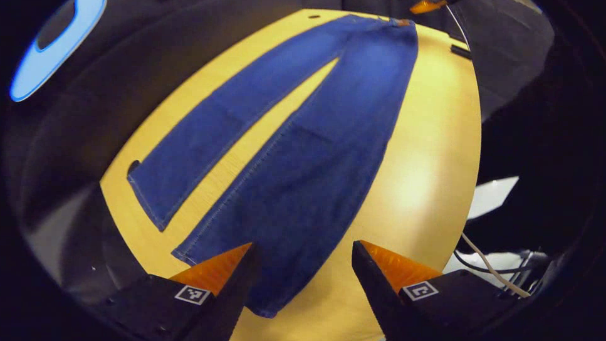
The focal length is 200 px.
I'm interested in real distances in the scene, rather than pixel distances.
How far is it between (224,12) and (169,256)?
0.641 metres

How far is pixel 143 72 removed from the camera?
0.939ft

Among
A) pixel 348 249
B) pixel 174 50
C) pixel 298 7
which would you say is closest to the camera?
pixel 348 249

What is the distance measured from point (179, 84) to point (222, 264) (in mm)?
532

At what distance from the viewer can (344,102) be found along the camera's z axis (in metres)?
0.318

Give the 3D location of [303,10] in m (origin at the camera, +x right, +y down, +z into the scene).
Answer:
(0.002, -0.774, 0.596)

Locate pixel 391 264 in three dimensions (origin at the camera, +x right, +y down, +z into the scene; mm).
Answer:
(54, 66, 101)

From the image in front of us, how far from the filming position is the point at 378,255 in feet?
0.379

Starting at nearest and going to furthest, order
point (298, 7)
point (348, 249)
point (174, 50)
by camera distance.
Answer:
point (348, 249) → point (174, 50) → point (298, 7)

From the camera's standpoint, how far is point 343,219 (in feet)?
0.769

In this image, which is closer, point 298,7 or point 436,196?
point 436,196

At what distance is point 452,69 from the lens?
1.110 feet

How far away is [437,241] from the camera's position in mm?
205

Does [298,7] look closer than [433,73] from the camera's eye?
No

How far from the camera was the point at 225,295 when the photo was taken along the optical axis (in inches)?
2.95

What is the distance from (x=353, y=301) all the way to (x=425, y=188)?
189 millimetres

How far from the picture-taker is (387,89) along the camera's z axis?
1.052 feet

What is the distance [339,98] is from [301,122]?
0.286ft

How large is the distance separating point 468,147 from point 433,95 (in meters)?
0.137

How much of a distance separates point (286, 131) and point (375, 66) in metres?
0.263

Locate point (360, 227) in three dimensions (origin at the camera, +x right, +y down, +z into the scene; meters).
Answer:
(0.069, 0.080, 0.228)

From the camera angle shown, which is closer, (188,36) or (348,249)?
(348,249)

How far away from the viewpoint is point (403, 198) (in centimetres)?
23.7
